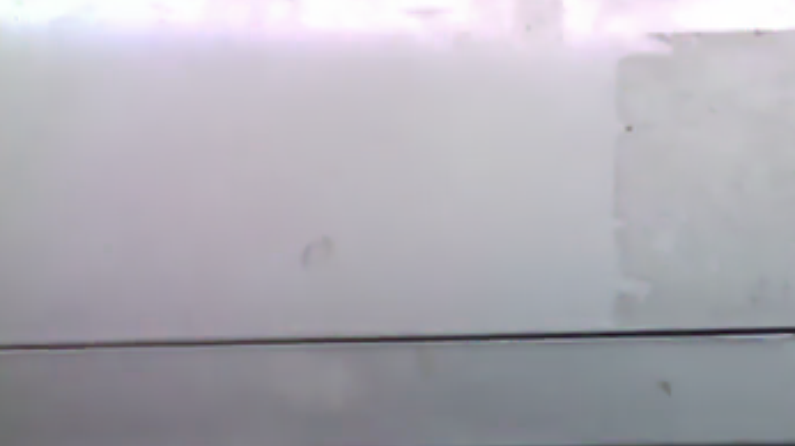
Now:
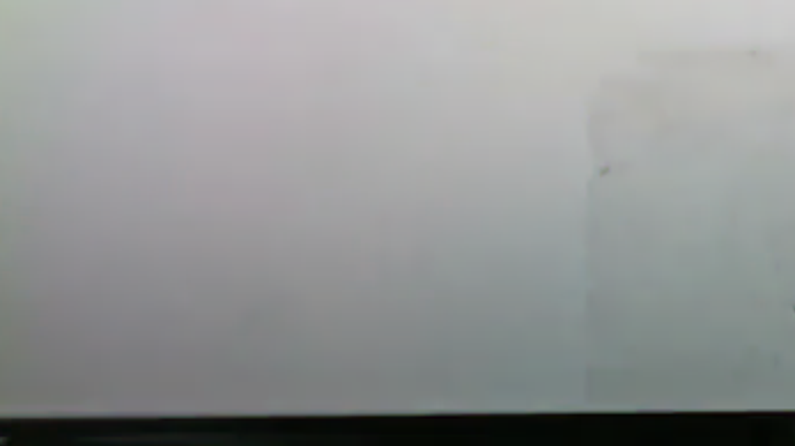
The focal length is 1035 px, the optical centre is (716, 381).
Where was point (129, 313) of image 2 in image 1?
[187, 253]
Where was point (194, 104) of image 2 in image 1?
[261, 78]
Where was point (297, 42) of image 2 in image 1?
[357, 29]
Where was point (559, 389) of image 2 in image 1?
[585, 313]
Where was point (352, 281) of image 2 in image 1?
[397, 223]
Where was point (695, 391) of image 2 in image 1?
[710, 313]
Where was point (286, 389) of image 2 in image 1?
[330, 317]
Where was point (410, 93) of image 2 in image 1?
[455, 68]
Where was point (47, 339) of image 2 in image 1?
[105, 276]
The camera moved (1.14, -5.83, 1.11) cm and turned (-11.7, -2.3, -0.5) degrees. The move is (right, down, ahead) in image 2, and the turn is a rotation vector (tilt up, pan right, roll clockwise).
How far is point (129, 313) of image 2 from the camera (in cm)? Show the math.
Match in image 1: (187, 253)
Lens distortion: small
Corrected for the turn = (187, 253) rotated by (11.7, 2.3, 0.5) degrees = (217, 30)
Shift in y = 30 - 313 = -283 px
Pixels from centre = 30 - 381 = -351 px
Depth = (focal length * move down - pixels from centre * move ahead) / shift = (1035 * (-5.83) - (-351) * 1.11) / (-283) = (-6034.05 - (-389.61)) / (-283) = -5644.44 / (-283) = 19.9 cm
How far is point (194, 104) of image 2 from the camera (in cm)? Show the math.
Match in image 1: (261, 78)
Lens distortion: small
Corrected for the turn = (261, 78) rotated by (11.7, 2.3, 0.5) degrees = (277, -166)
Shift in y = -166 - 104 = -270 px
Pixels from centre = -166 - 381 = -547 px
Depth = (focal length * move down - pixels from centre * move ahead) / shift = (1035 * (-5.83) - (-547) * 1.11) / (-270) = (-6034.05 - (-607.17)) / (-270) = -5426.88 / (-270) = 20.1 cm
